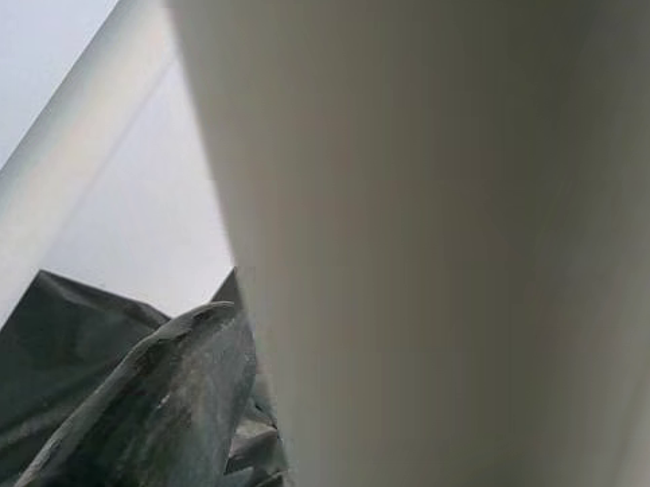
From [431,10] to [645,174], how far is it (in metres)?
0.021

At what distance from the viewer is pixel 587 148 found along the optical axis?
0.132ft

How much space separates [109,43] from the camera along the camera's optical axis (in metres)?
0.237

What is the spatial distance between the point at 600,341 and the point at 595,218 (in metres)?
0.013

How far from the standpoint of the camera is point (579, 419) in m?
0.052

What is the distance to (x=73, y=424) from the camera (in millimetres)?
65

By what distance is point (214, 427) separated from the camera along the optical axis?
0.248 feet

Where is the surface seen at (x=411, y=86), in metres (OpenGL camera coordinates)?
(0.007, 0.012, -0.041)

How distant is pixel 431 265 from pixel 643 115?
0.020 meters

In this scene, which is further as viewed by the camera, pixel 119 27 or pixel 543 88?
pixel 119 27

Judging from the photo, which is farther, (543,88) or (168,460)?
(168,460)

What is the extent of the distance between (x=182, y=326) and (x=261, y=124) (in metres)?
0.041

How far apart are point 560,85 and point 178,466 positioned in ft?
0.196

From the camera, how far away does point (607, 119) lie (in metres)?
0.040

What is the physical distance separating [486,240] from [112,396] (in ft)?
0.158

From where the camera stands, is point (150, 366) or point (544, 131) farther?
point (150, 366)

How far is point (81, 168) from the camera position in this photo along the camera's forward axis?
24.8 cm

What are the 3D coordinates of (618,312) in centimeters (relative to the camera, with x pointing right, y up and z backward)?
(2.7, -0.6, -4.8)

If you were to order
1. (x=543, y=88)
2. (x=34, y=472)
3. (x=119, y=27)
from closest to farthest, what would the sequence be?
(x=543, y=88)
(x=34, y=472)
(x=119, y=27)

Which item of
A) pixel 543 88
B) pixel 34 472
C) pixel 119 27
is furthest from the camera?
pixel 119 27

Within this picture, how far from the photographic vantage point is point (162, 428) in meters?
0.066

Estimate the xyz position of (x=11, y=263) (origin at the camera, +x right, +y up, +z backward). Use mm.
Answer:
(-140, -9, -256)

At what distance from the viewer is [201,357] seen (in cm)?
7.4
